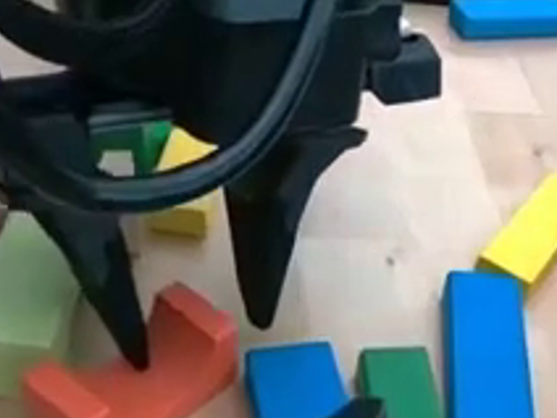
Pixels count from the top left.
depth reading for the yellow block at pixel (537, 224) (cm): 35
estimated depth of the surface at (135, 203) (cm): 19
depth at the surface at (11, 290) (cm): 28
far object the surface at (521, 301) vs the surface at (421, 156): surface at (421, 156)
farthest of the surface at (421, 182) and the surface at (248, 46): surface at (421, 182)
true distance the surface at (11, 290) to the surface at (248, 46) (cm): 13
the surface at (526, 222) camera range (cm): 35
